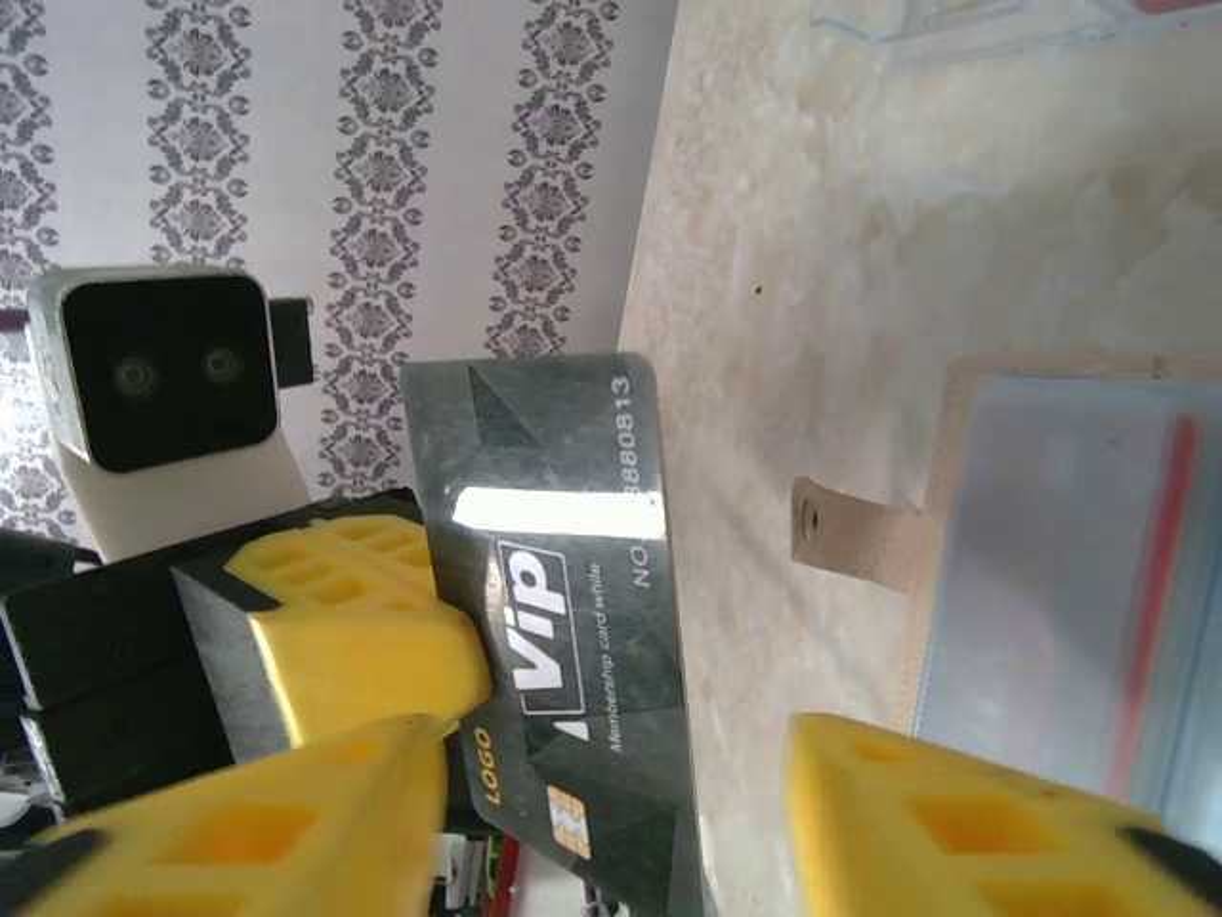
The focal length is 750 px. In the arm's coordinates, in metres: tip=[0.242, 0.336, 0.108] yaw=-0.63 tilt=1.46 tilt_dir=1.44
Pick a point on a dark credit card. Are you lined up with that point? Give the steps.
Dark credit card: pixel (566, 614)
Where the gripper would land if lowered straight down: (1196, 781)
Offset right in the image: about -0.007 m
Offset up in the image: about 0.021 m
Image right, in the arm's axes = (cos(yaw), sin(yaw)) = (cos(-0.63), sin(-0.63)) = (0.808, -0.589)
Image up, in the arm's axes = (-sin(yaw), cos(yaw)) = (0.589, 0.808)
Move = offset right * image right + offset up * image up = -0.007 * (0.808, -0.589) + 0.021 * (0.589, 0.808) = (0.007, 0.021) m
New position = tip + move = (0.242, 0.336) + (0.007, 0.021) = (0.249, 0.357) m
Distance to move = sqrt(0.007^2 + 0.021^2) = 0.022 m
Lined up (within 0.02 m)? 0.022 >= 0.02, so no
